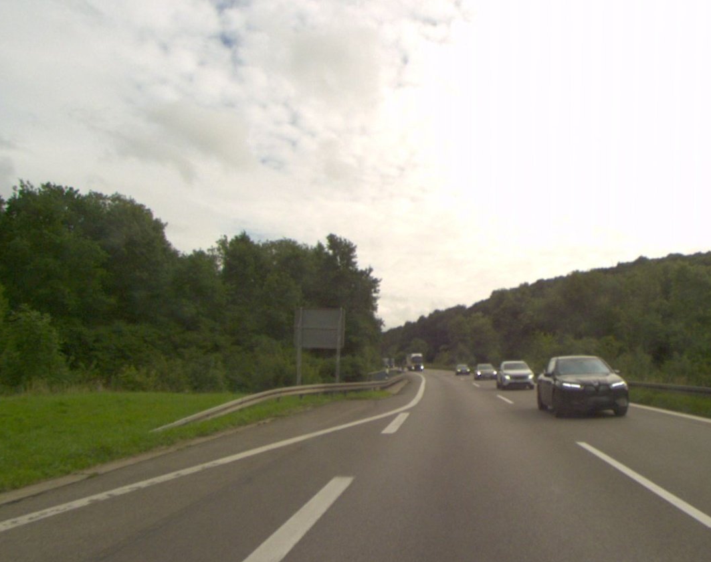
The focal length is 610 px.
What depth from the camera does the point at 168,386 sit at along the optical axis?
28.7 meters

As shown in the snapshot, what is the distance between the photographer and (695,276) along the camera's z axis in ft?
228

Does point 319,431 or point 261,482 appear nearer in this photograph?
point 261,482

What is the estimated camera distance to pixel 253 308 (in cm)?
6175

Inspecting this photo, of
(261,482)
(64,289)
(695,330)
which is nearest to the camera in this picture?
(261,482)

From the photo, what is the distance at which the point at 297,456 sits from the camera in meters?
11.5

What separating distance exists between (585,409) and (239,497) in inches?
526

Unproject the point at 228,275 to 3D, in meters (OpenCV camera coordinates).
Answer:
(-12.91, -0.16, 69.95)

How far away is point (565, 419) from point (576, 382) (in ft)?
7.99

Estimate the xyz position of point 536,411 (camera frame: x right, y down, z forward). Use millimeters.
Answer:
(5911, 4137, 18589)

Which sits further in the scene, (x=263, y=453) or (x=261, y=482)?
(x=263, y=453)

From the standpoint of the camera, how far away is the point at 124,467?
1095 cm

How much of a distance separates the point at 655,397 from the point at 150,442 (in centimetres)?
1528

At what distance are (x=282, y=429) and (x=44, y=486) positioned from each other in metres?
7.48

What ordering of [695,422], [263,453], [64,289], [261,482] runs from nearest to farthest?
[261,482] → [263,453] → [695,422] → [64,289]

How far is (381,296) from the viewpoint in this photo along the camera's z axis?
7918 cm

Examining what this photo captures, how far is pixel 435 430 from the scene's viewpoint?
14.9 metres

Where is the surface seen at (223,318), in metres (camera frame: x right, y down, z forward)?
(-11.34, 3.63, 58.37)

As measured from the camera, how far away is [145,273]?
56.6 m

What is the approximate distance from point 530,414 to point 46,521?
13559 millimetres

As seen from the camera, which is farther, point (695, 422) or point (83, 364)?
point (83, 364)

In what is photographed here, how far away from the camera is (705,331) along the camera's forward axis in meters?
69.3

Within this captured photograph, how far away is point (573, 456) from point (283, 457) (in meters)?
5.31
